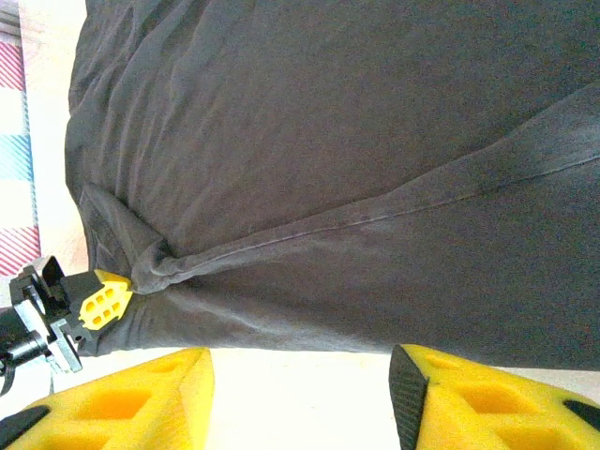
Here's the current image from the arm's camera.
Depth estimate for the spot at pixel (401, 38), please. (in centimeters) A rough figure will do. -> 22 cm
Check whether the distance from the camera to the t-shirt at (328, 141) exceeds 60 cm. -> No
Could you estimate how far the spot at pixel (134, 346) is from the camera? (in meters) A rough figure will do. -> 0.43 m
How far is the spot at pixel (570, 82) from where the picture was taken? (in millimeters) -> 172 mm
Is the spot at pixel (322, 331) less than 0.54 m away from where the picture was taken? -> Yes
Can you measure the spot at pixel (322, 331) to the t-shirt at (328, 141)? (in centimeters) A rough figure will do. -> 13 cm
